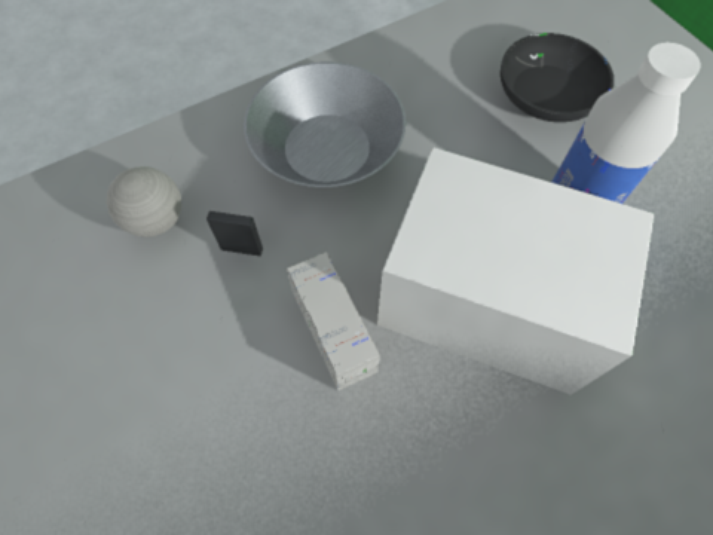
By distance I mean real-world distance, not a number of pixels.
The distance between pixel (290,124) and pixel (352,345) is 237 mm.
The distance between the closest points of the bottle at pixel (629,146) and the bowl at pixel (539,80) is 53 mm.
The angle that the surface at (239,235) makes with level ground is 90 deg.
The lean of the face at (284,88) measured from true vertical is 39 deg.
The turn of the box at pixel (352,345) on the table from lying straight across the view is 65 deg.
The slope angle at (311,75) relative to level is 51 deg.
